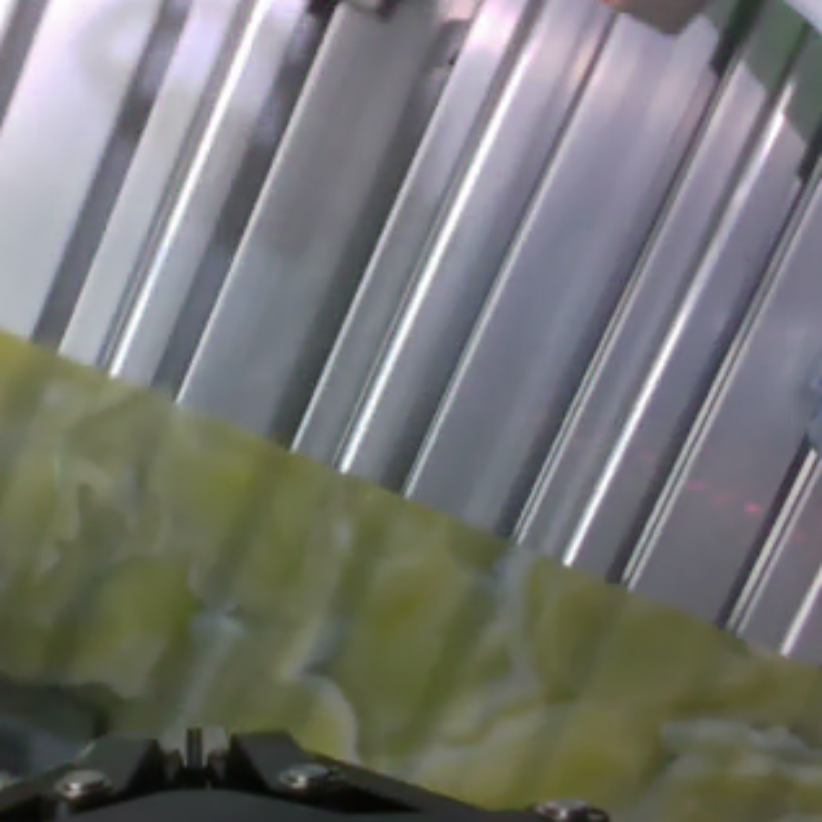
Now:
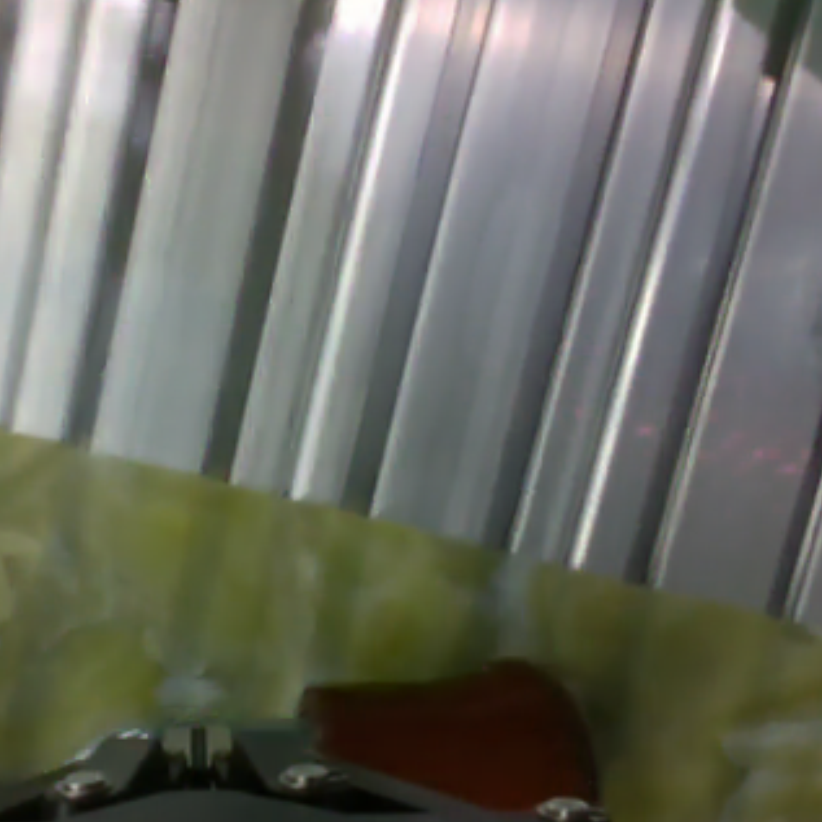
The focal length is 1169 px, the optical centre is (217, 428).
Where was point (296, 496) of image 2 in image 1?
[344, 470]
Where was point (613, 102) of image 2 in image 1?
[668, 177]
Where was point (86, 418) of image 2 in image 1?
[175, 375]
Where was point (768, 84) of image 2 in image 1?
[797, 183]
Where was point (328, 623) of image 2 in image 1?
[352, 582]
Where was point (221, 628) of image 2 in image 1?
[260, 573]
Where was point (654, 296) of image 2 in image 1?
[674, 347]
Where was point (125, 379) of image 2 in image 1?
[215, 345]
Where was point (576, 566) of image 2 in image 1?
[568, 563]
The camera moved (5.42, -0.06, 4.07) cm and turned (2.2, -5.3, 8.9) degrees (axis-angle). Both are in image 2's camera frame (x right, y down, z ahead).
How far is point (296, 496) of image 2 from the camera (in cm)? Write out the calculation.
Match in image 1: (344, 470)
Lens distortion: small
With the camera's turn undone = (344, 470) rotated by (-2.2, 5.3, -8.9) degrees = (463, 487)
Disparity in x = 463 − 296 = 167 px
Pixels from centre = 463 − 217 = 246 px
Depth = (focal length × move right − pixels from centre × move ahead) / disparity = (1169 × 5.42 − 246 × 4.07) / 167 = (6335.98 − 1001.22) / 167 = 5334.76 / 167 = 31.9 cm
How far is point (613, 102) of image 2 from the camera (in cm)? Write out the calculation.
Match in image 1: (668, 177)
Lens distortion: small
With the camera's turn undone = (668, 177) rotated by (-2.2, 5.3, -8.9) degrees = (749, 137)
Disparity in x = 749 − 613 = 136 px
Pixels from centre = 749 − 217 = 532 px
Depth = (focal length × move right − pixels from centre × move ahead) / disparity = (1169 × 5.42 − 532 × 4.07) / 136 = (6335.98 − 2165.24) / 136 = 4170.74 / 136 = 30.7 cm
